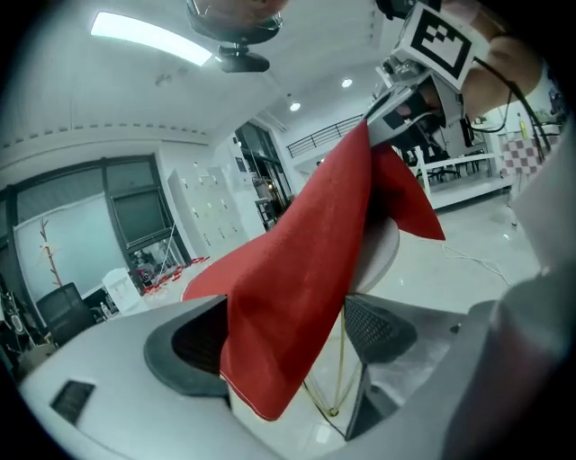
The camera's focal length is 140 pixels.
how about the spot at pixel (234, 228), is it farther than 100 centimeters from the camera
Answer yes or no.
Yes.
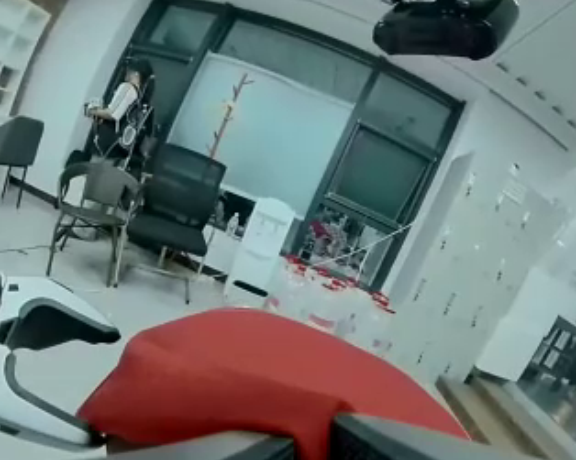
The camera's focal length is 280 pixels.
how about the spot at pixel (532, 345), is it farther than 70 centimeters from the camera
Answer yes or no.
Yes.
